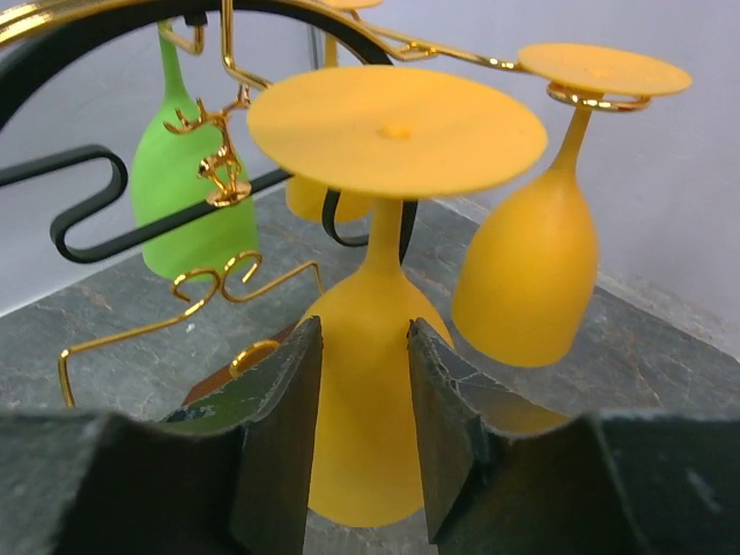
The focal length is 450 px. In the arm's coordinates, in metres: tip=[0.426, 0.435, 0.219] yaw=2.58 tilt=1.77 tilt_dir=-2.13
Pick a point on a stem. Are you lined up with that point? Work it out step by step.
Stem: at (384, 243)
Spot straight below the gripper: (364, 329)
Gap right in the image ≈ 0.006 m
Gap up in the image ≈ 0.005 m
Image right, in the arm's axes = (cos(yaw), sin(yaw)) = (cos(2.58), sin(2.58)) = (-0.846, 0.533)
Image up, in the arm's axes = (-sin(yaw), cos(yaw)) = (-0.533, -0.846)
Move = gap right · image right + gap up · image up = 0.006 · (-0.846, 0.533) + 0.005 · (-0.533, -0.846) = (-0.008, -0.001) m
Goal = tip + move = (0.426, 0.435) + (-0.008, -0.001) = (0.418, 0.434) m
Distance to move = √((-0.008)² + (-0.001)²) = 0.008 m
Lined up (within 0.02 m)? 0.008 < 0.02, so yes
